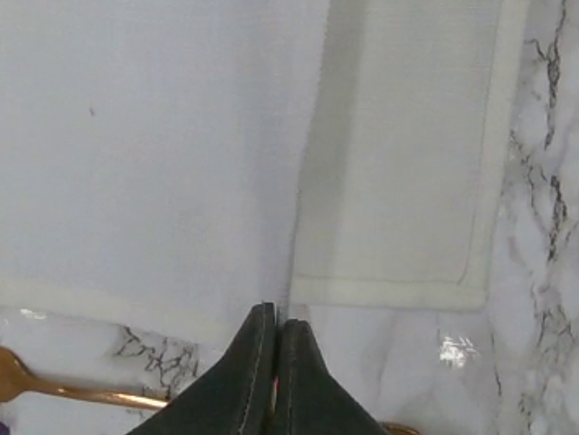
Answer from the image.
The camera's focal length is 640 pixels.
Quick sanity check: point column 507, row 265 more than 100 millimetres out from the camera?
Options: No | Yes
Yes
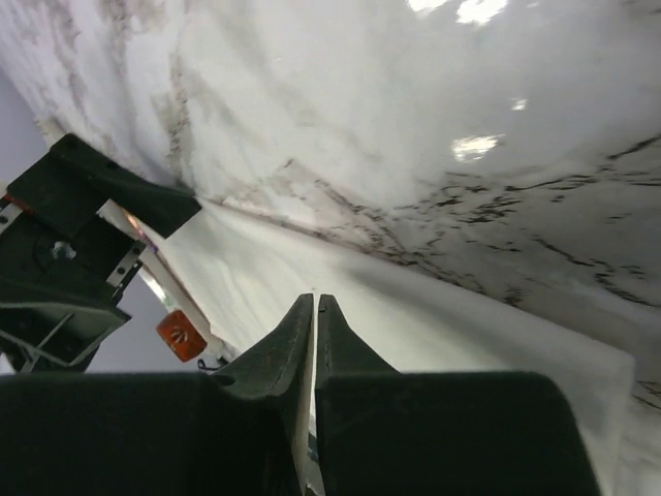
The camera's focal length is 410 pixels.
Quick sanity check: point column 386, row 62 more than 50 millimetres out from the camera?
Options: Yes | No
Yes
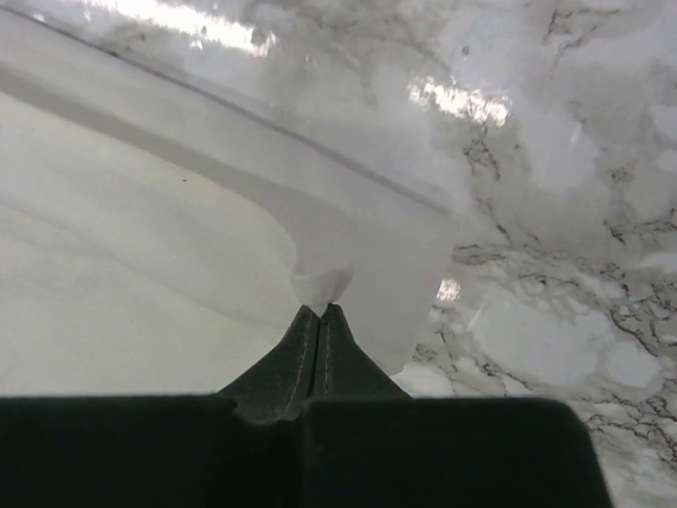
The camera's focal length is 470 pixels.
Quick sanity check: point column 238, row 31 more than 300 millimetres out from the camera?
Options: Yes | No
No
